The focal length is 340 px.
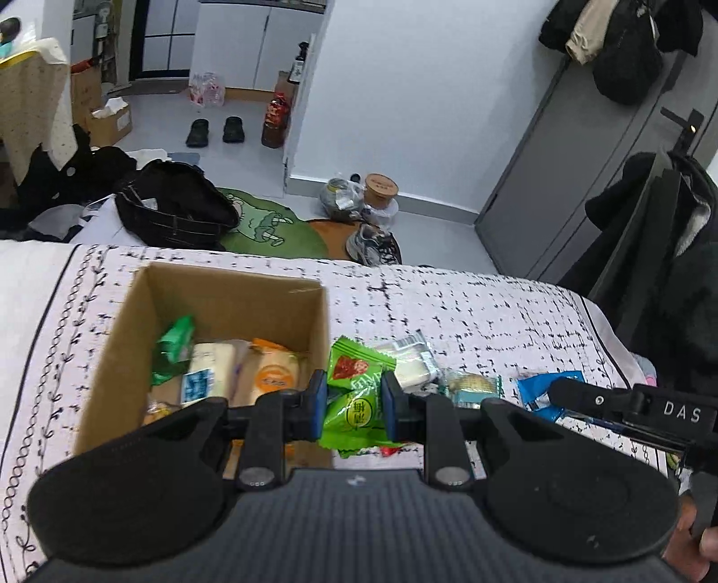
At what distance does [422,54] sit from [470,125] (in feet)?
1.211

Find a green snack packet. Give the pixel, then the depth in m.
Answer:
(355, 395), 0.132 m

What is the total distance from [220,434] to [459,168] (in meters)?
1.463

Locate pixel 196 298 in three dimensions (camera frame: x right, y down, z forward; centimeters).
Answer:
(-13.1, -0.1, 25.5)

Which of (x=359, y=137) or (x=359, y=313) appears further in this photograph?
(x=359, y=137)

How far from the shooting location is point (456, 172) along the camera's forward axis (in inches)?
52.59

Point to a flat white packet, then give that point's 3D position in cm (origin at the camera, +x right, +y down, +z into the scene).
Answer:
[413,363], at (5.7, 6.2, 31.6)

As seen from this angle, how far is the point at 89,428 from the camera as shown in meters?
0.143

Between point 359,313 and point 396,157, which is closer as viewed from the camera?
point 359,313

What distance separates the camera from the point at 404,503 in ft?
0.171

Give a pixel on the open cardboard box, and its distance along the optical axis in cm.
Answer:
(225, 287), 25.1 cm

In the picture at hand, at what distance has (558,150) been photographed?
1023mm

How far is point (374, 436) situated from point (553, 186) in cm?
130.1

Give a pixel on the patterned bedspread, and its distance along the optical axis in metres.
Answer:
(449, 305), 0.416 metres

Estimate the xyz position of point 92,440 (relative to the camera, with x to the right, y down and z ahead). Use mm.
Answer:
(-161, 86, 143)

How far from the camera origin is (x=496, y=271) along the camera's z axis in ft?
4.509

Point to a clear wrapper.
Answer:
(471, 386)

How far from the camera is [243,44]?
1627 millimetres

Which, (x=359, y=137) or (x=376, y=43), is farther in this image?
(x=359, y=137)

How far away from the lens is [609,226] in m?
0.568

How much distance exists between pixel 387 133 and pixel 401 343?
108.7cm

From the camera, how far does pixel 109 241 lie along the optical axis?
71.9cm
